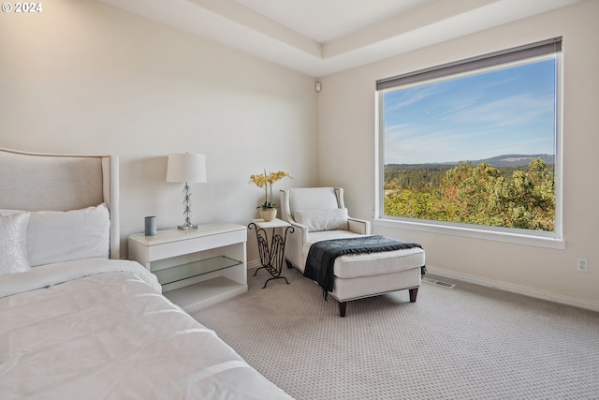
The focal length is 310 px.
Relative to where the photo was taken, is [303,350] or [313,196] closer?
[303,350]

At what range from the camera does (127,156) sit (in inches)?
106

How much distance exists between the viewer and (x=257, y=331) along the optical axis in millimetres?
2273

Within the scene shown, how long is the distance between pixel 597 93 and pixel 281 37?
285cm

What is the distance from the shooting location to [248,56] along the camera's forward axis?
140 inches

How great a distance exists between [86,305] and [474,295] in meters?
3.03

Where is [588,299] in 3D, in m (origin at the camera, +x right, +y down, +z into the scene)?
(2.43, 0.84, 2.59)

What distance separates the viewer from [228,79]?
3.39 metres

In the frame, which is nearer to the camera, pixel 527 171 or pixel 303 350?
pixel 303 350

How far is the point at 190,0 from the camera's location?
248cm

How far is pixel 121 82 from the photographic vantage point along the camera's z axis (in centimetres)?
262

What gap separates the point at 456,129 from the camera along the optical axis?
3.44 m

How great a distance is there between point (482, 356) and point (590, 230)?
5.21 ft

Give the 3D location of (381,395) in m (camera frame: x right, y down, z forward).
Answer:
(0.43, 1.03, 1.61)

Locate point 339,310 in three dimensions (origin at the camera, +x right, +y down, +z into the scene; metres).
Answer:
(0.33, 0.91, 2.54)

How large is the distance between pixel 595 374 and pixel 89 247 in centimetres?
322

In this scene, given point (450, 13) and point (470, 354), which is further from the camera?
point (450, 13)

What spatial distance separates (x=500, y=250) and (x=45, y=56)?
423 centimetres

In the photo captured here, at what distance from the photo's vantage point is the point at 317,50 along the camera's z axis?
12.1ft

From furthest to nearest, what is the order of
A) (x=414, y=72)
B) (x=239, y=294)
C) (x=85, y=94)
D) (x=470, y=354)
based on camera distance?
(x=414, y=72), (x=239, y=294), (x=85, y=94), (x=470, y=354)

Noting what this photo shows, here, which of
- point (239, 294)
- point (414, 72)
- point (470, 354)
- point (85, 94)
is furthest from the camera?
point (414, 72)

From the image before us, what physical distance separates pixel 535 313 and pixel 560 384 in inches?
37.9

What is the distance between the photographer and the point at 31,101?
2207mm
